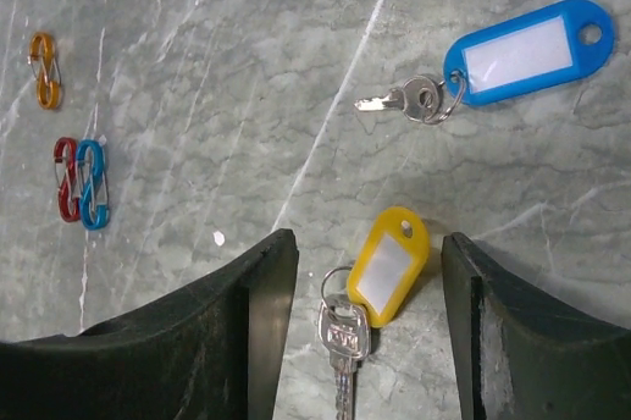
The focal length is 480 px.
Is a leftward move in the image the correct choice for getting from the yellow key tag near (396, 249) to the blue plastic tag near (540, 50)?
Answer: No
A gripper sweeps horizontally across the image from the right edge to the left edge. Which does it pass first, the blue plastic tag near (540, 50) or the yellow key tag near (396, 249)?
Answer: The blue plastic tag
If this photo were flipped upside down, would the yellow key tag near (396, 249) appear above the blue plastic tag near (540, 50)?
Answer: Yes
